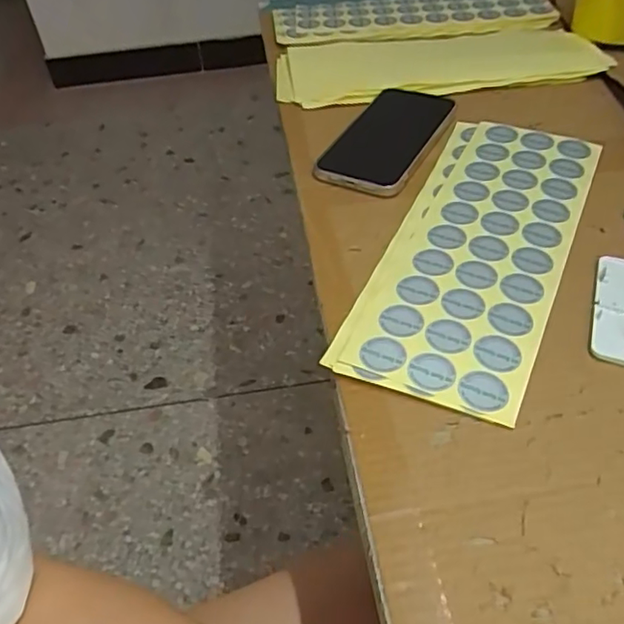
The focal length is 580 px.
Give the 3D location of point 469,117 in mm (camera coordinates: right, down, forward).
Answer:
(136, -168, 500)

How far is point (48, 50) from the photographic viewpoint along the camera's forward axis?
2.163 meters

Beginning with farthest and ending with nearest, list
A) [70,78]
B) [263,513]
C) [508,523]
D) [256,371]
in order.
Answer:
[70,78], [256,371], [263,513], [508,523]

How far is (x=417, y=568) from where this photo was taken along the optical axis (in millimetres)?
256

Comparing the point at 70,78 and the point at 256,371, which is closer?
the point at 256,371

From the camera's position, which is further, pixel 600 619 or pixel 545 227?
pixel 545 227

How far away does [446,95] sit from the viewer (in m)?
0.533

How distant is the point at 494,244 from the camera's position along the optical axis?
1.283ft

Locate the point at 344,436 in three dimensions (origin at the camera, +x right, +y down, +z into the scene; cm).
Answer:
(1.7, 6.6, 30.5)

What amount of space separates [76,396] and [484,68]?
1.047 meters

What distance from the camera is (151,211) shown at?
1603mm

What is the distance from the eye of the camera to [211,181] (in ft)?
5.715

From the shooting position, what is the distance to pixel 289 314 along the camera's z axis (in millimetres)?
1336

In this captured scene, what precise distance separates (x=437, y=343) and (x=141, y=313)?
1.133 m

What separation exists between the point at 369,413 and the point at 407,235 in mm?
145

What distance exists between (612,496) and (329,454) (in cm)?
87.1

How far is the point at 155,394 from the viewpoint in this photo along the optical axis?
1227 millimetres

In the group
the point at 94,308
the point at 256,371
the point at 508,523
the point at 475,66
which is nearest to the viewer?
the point at 508,523

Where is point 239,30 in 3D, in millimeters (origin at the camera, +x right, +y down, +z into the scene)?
(-246, -958, 1976)

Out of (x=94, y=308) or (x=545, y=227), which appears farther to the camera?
(x=94, y=308)

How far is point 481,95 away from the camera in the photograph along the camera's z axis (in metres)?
0.536

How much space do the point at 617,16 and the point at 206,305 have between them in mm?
1007

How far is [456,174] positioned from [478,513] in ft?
0.890
